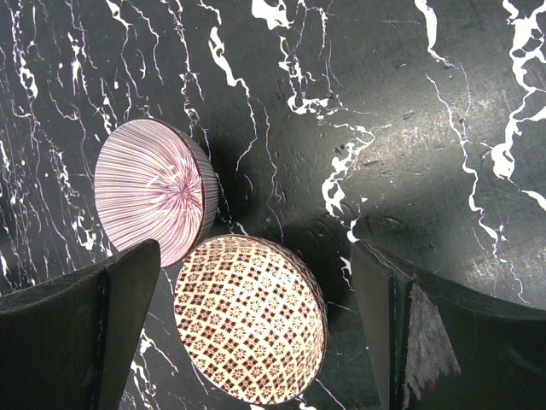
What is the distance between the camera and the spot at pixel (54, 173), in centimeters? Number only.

38.7

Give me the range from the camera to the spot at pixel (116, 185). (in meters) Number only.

0.282

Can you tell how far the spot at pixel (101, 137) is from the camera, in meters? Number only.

0.346

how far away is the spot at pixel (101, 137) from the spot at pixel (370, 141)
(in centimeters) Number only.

27.3

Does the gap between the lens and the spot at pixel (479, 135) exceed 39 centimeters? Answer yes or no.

no

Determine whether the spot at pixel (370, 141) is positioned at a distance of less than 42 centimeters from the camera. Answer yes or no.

yes

